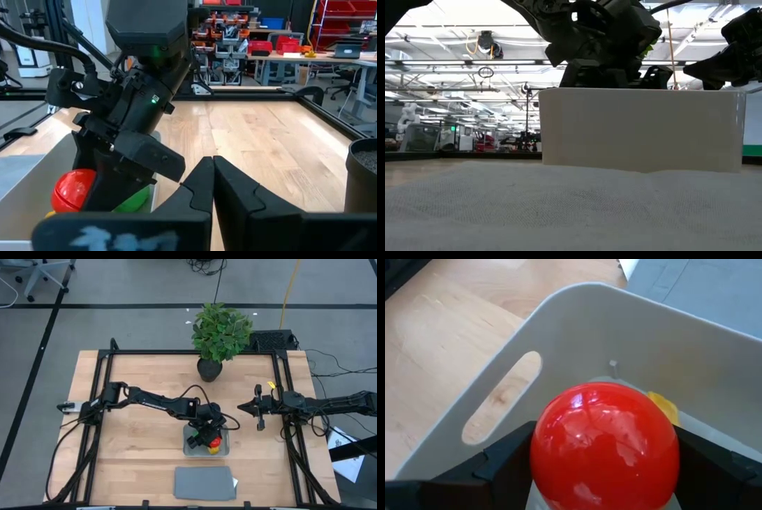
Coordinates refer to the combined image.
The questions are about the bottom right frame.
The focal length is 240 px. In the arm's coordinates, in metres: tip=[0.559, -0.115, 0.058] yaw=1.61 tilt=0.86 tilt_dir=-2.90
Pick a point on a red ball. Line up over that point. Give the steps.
Red ball: pixel (604, 451)
Where the gripper would land: (601, 434)
Gap right in the picture ~ 0.005 m
Gap up in the picture ~ -0.016 m
Picture right, in the arm's axes = (cos(yaw), sin(yaw)) = (cos(1.61), sin(1.61)) = (-0.039, 0.999)
Picture up, in the arm's axes = (-sin(yaw), cos(yaw)) = (-0.999, -0.039)
Move = gap right * picture right + gap up * picture up = 0.005 * (-0.039, 0.999) + (-0.016) * (-0.999, -0.039) = (0.016, 0.006) m
Goal = tip + move = (0.559, -0.115) + (0.016, 0.006) = (0.575, -0.109) m
Distance to move = sqrt(0.016**2 + 0.006**2) = 0.017 m
Already lined up (within 0.02 m)? 0.017 < 0.02, so yes
